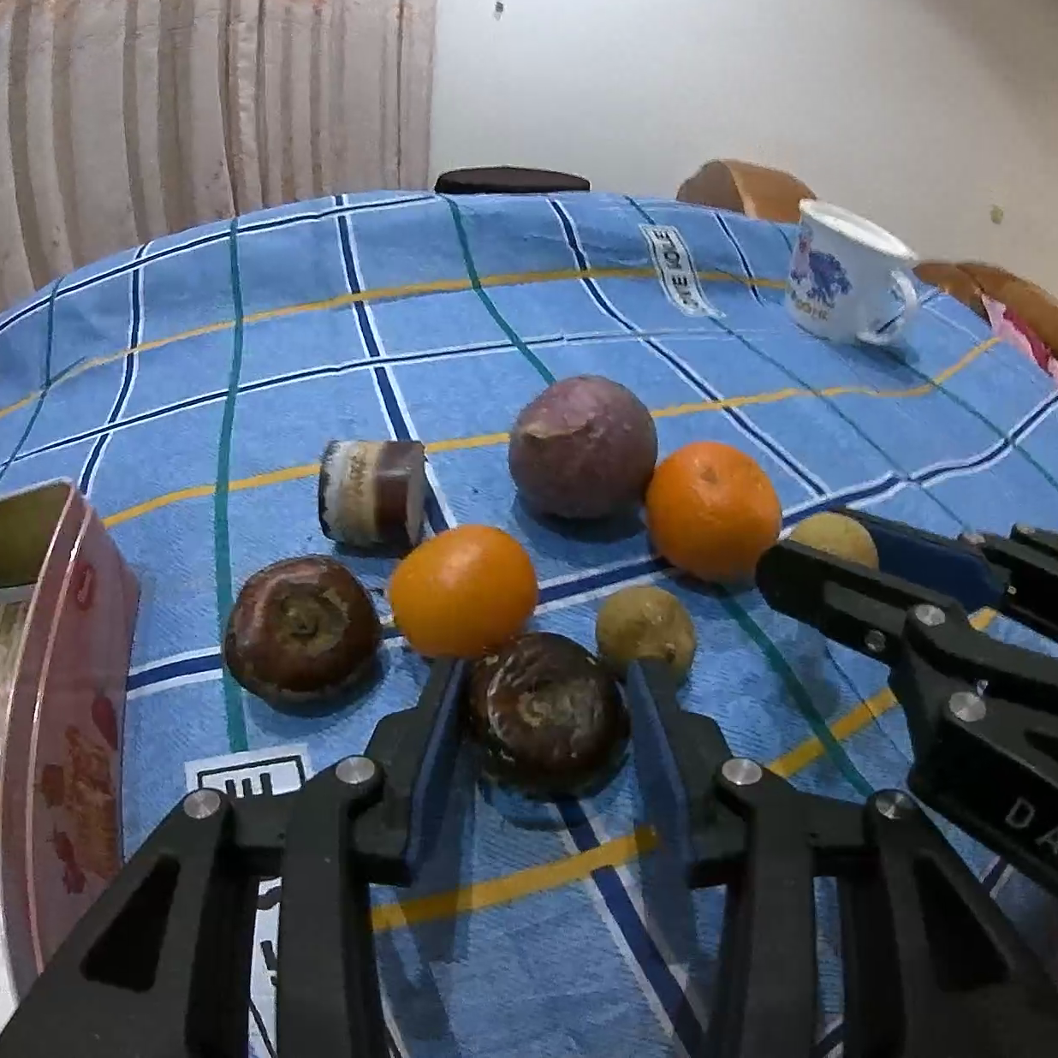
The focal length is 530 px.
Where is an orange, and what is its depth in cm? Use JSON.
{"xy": [463, 592], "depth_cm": 12.8}
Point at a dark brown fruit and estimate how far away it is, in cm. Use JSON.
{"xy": [544, 708], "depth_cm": 10.8}
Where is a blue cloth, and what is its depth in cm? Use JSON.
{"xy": [183, 376], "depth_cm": 23.4}
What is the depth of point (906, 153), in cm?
153.5
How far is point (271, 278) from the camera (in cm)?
27.8
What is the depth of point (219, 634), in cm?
13.7
